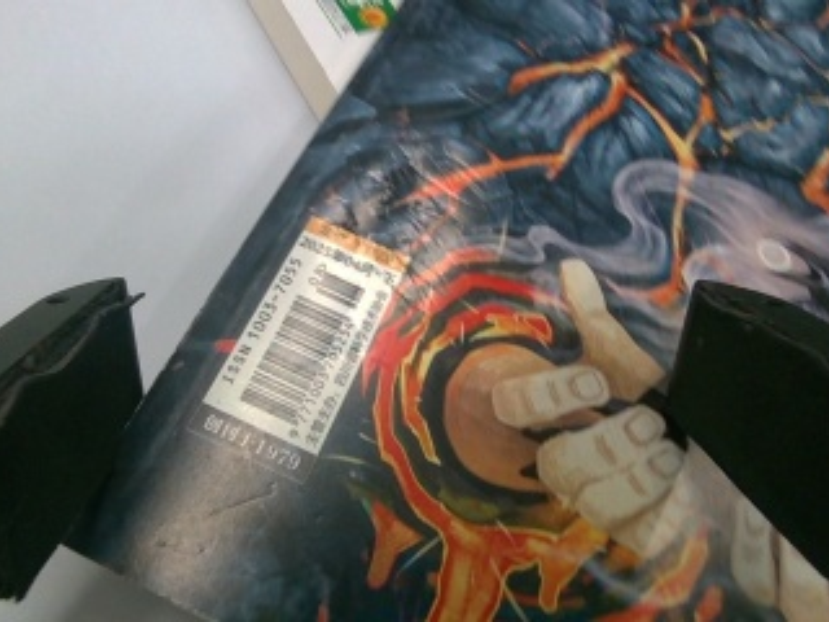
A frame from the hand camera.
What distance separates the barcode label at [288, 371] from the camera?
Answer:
87 millimeters
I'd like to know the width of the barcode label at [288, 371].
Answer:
19 millimeters
